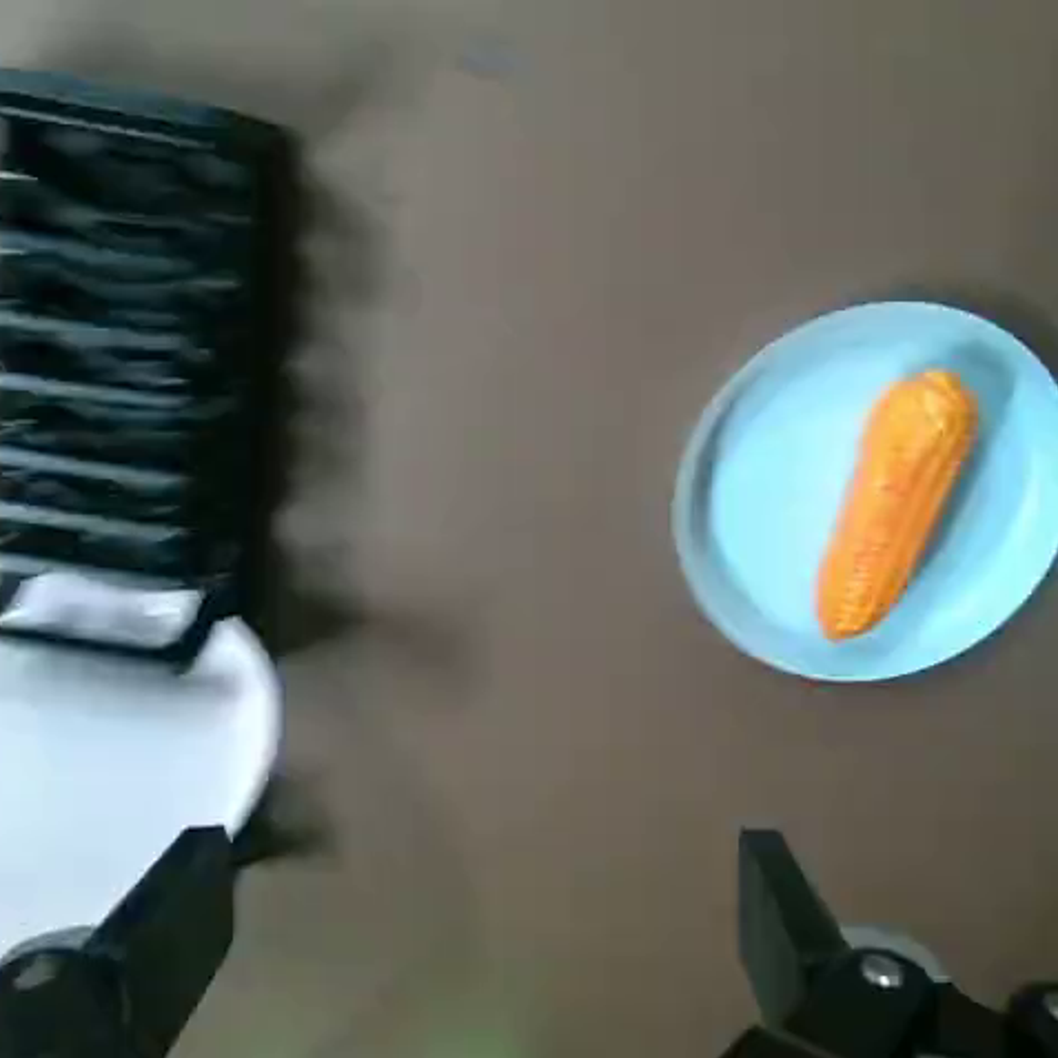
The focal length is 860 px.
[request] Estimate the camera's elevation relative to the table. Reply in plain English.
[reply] The camera is 0.401 meters above the table.
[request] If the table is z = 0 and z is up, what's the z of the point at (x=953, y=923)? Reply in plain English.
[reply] The point at (x=953, y=923) is 0.000 meters above the table.
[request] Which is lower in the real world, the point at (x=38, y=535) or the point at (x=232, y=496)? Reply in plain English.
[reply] Of the point at (x=38, y=535) and the point at (x=232, y=496), the point at (x=232, y=496) is lower.
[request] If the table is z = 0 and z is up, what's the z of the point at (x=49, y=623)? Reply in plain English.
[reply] The point at (x=49, y=623) is 0.054 meters above the table.
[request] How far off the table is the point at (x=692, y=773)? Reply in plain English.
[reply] The point at (x=692, y=773) is 0.000 meters above the table.
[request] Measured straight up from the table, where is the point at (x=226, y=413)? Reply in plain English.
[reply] The point at (x=226, y=413) is 0.029 meters above the table.
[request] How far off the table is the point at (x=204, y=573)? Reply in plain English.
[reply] Measured up from the table, the point at (x=204, y=573) is at 0.042 meters.
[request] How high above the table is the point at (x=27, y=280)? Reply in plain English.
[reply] Measured up from the table, the point at (x=27, y=280) is at 0.034 meters.
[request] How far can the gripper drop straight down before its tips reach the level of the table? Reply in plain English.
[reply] The tool tip's height over the table is 0.274 meters.
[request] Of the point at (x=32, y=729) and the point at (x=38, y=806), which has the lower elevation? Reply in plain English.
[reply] Of the point at (x=32, y=729) and the point at (x=38, y=806), the point at (x=32, y=729) is lower.
